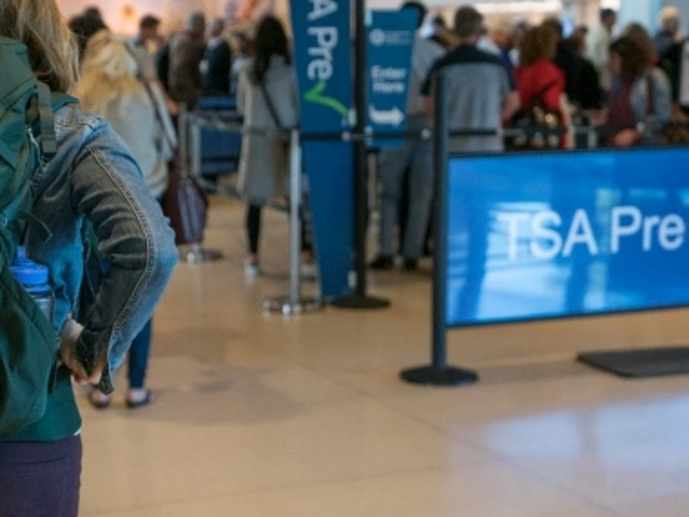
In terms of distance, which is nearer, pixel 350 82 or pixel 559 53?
pixel 350 82

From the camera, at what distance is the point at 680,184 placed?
20.9ft

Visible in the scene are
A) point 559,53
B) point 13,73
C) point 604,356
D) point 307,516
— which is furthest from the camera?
point 559,53

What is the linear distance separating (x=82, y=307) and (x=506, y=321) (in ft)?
13.6

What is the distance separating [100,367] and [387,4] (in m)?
36.7

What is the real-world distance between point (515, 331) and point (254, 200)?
6.51 feet

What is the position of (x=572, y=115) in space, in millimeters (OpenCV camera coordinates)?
(1836, -1165, 10926)

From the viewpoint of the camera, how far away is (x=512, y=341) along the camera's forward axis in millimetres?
6862

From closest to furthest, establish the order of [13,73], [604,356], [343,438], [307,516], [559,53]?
[13,73] < [307,516] < [343,438] < [604,356] < [559,53]

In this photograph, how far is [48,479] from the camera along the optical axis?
1.82m

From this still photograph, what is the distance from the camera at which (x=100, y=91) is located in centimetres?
560

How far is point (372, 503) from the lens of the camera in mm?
4380

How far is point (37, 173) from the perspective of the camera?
1.80m

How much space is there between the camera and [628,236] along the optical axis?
20.6ft

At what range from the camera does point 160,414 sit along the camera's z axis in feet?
18.0

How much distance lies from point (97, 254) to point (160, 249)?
17cm

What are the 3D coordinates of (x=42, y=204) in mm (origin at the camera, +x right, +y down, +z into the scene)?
(-426, -76, 1845)

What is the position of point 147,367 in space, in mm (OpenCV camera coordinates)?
(-918, 508, 6157)

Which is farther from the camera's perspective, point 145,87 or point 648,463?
point 145,87

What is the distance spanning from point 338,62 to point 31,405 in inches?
233

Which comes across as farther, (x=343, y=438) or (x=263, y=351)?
(x=263, y=351)

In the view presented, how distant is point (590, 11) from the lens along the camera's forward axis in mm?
32608

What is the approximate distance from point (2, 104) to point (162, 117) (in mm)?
4194
